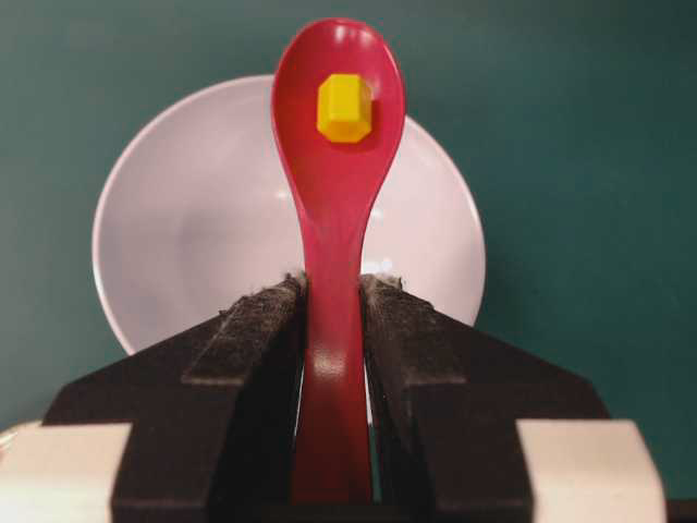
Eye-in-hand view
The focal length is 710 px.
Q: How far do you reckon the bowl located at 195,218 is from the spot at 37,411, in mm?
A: Approximately 105 millimetres
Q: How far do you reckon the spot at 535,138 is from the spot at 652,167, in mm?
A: Approximately 69 millimetres
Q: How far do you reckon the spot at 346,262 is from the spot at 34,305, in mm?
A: Approximately 207 millimetres
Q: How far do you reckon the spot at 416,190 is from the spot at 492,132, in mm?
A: Approximately 96 millimetres
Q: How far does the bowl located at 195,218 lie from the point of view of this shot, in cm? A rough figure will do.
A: Approximately 32 centimetres
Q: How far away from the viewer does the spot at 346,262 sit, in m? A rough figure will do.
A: Approximately 0.16 metres
